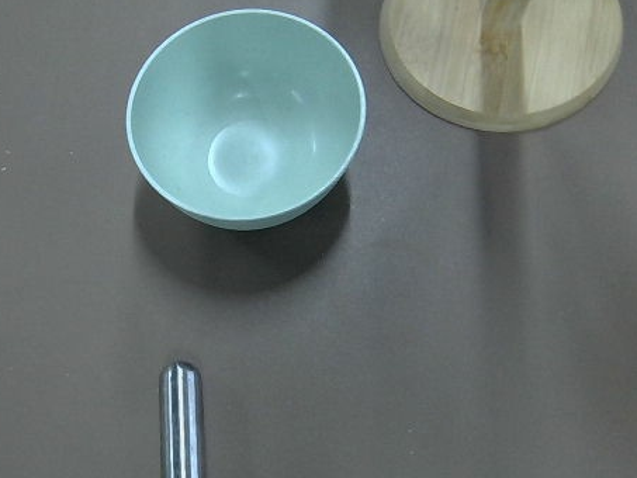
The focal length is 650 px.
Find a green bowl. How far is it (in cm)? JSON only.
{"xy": [246, 110], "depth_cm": 41.3}
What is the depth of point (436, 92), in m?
0.405
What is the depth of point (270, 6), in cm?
44.7
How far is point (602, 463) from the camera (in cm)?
34.7
